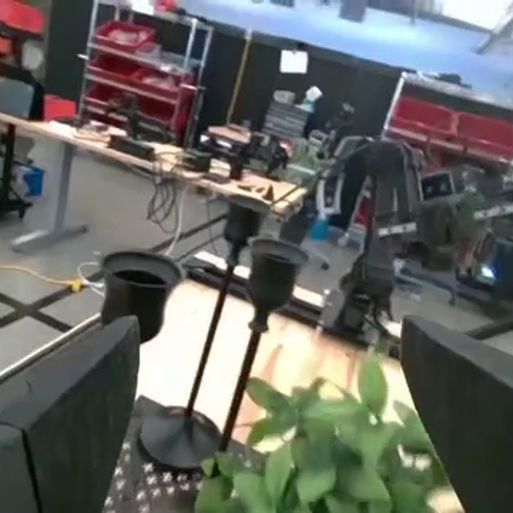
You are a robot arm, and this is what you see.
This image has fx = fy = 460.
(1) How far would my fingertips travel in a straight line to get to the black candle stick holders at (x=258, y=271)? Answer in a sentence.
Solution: That's about 0.114 meters.
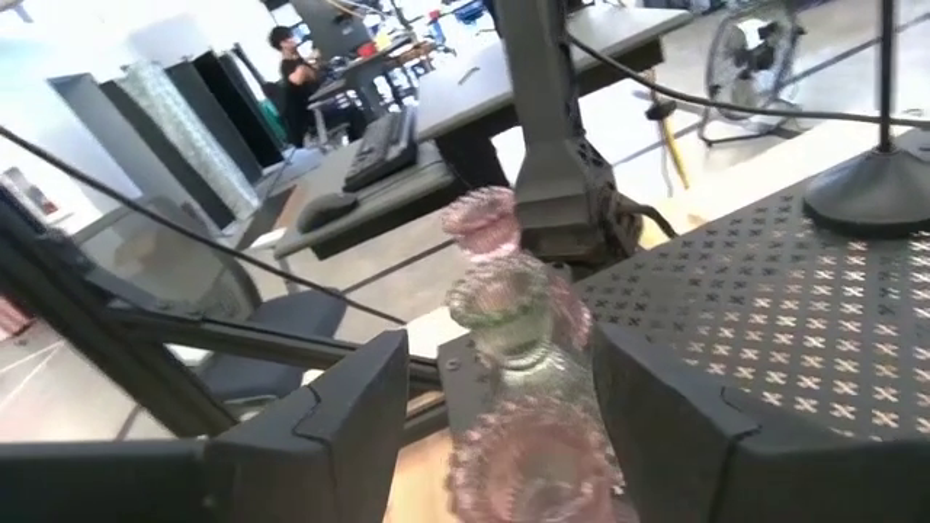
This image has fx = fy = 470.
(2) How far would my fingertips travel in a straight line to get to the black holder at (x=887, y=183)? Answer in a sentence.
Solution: That's about 0.247 meters.
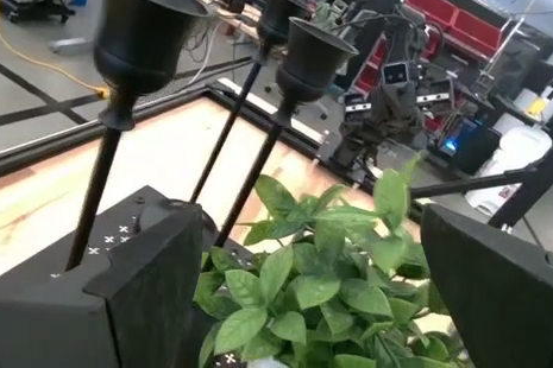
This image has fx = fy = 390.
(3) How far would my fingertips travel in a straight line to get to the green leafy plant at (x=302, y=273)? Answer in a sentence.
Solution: That's about 0.066 meters.
